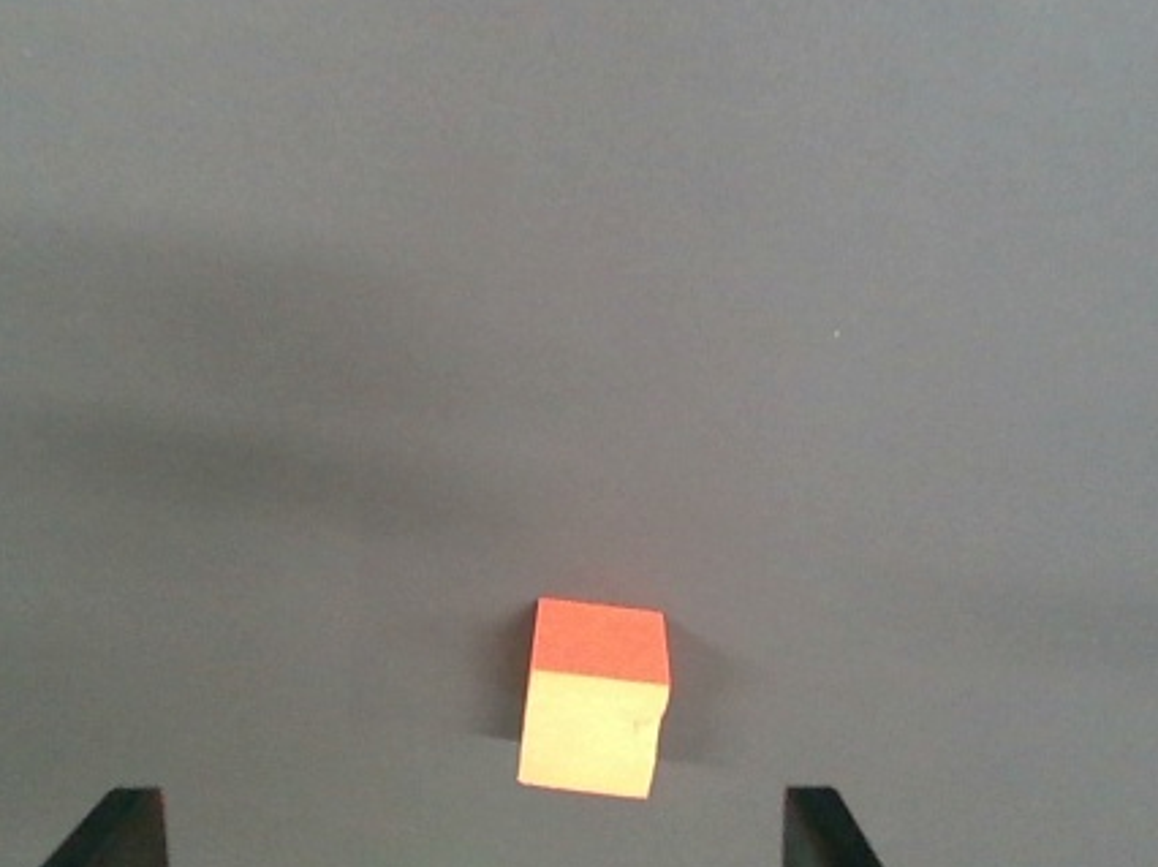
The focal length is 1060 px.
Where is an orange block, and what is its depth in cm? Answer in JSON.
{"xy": [599, 664], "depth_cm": 46.1}
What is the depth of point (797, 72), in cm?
40.9
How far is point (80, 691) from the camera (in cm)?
54.4
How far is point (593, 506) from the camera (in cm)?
48.6
